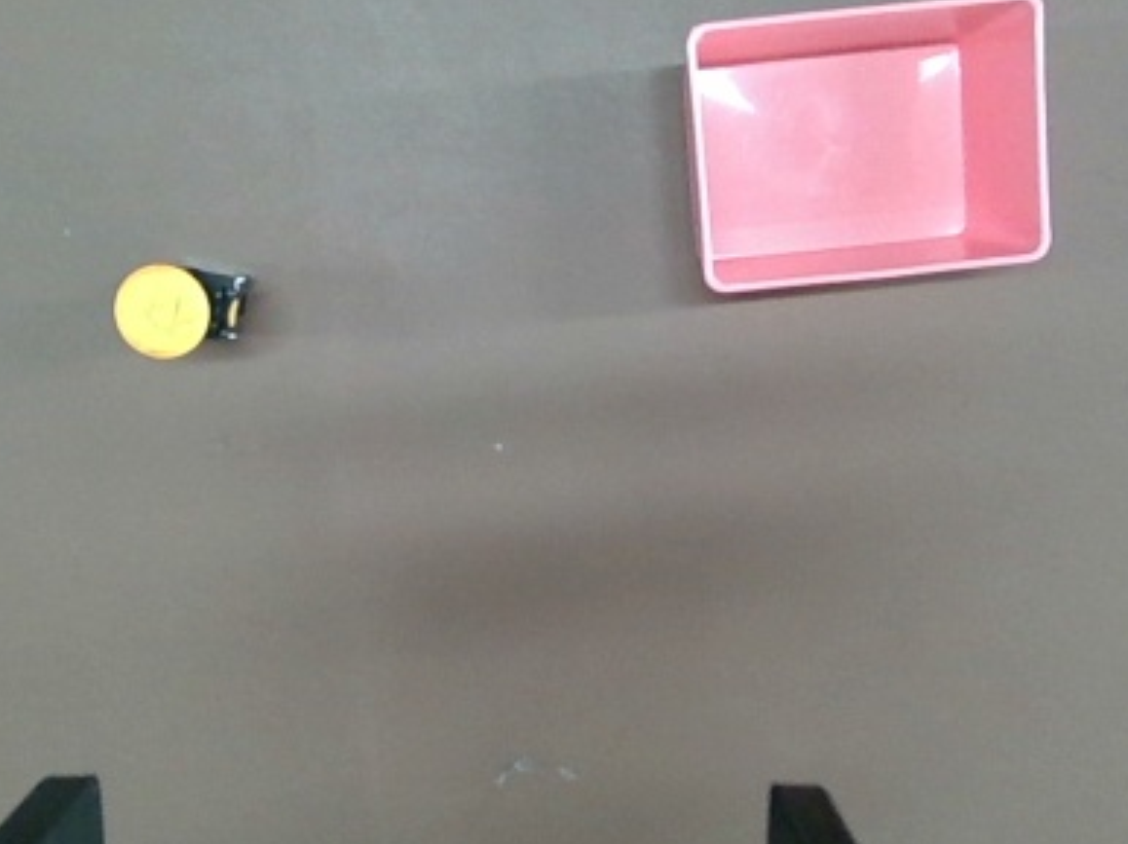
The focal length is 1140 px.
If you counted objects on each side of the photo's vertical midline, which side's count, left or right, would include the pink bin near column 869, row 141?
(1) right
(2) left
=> 1
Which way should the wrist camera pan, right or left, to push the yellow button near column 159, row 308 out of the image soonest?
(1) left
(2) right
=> 2
